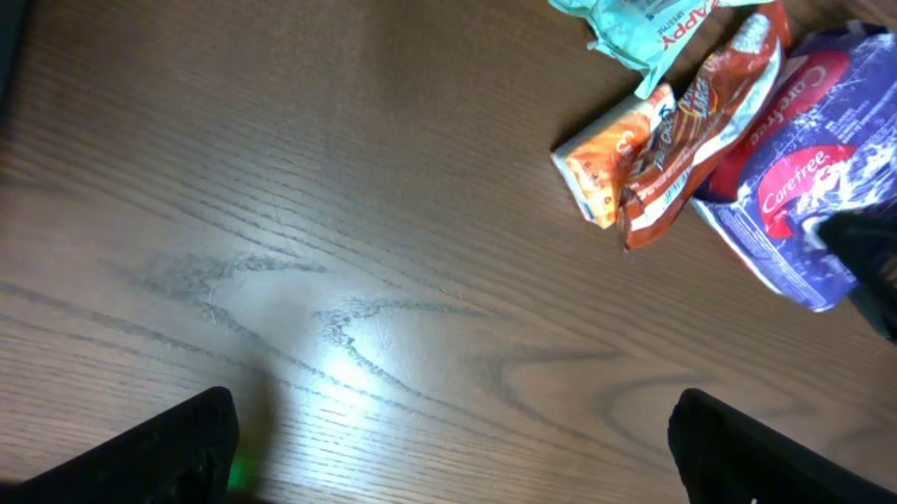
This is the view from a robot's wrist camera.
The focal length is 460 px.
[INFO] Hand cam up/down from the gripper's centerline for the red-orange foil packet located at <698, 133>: up
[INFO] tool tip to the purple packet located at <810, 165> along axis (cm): 17
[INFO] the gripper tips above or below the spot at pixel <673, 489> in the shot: above
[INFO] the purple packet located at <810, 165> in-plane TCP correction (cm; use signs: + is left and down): -20, -1
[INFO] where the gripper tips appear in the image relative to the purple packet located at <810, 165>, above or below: below
